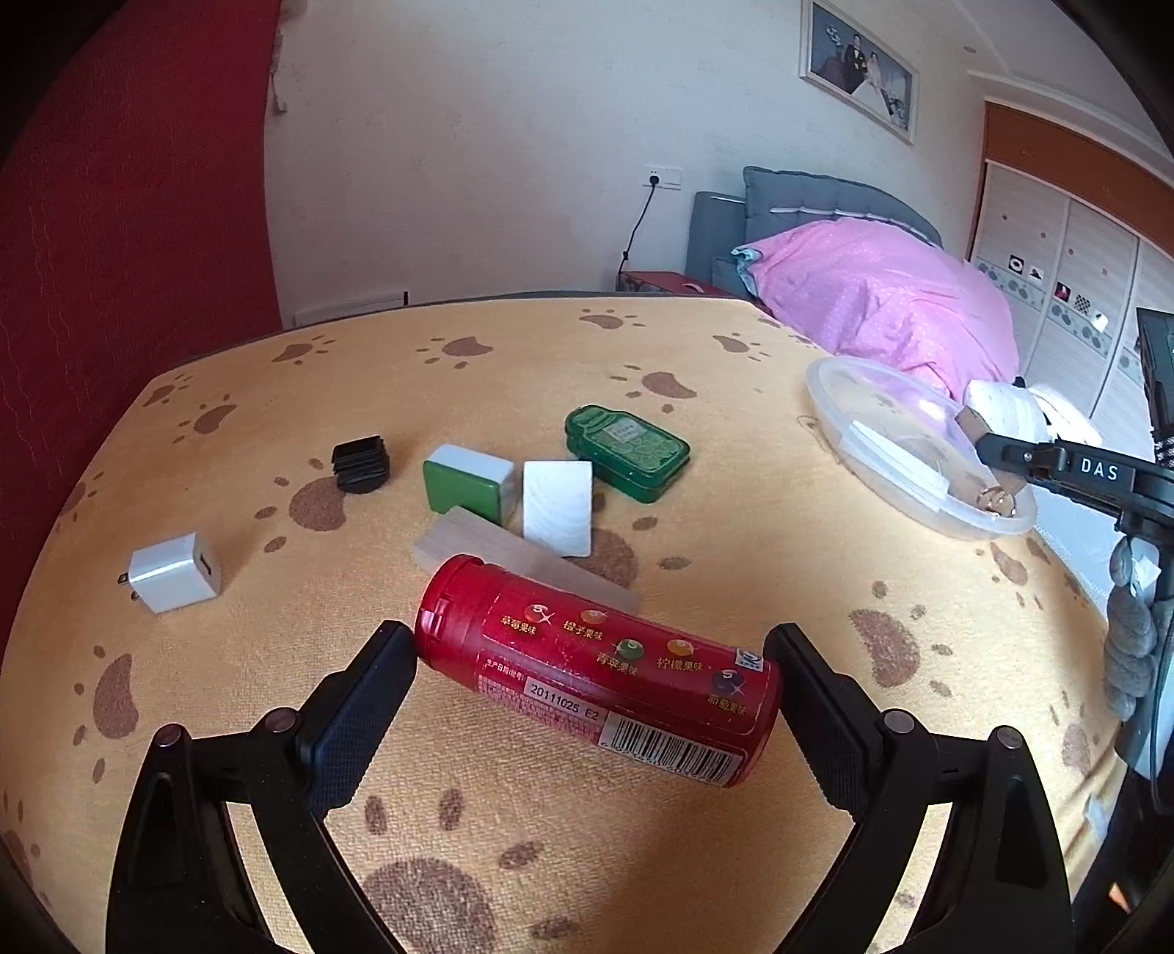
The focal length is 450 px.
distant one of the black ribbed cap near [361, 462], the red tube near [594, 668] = black ribbed cap
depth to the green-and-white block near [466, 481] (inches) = 7.5
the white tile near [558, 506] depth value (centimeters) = 19.7
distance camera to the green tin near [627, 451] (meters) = 0.229
